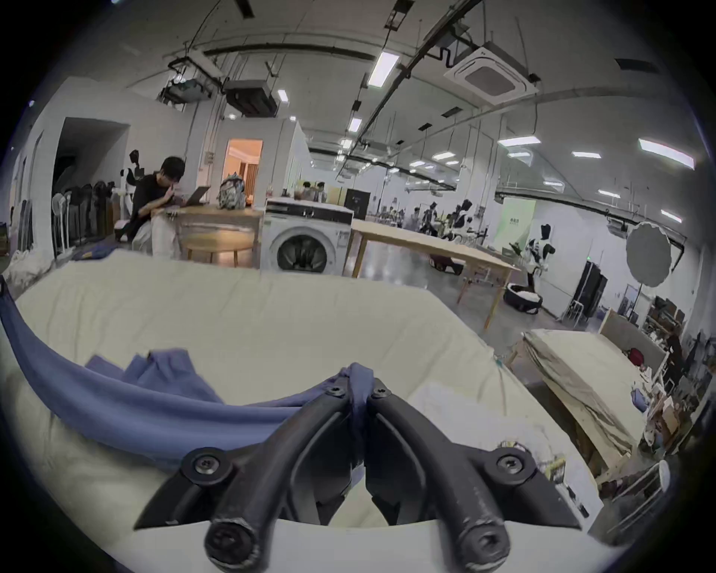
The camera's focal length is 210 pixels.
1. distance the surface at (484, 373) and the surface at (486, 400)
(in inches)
Roughly 4.8 inches.
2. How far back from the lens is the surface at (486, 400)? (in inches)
About 15.7 inches from the camera.
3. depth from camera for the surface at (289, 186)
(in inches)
Its depth is about 239.6 inches.
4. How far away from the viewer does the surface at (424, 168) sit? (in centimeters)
About 737.4 centimeters from the camera.
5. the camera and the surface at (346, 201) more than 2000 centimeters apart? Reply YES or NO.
NO
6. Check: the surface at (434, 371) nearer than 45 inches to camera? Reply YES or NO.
YES
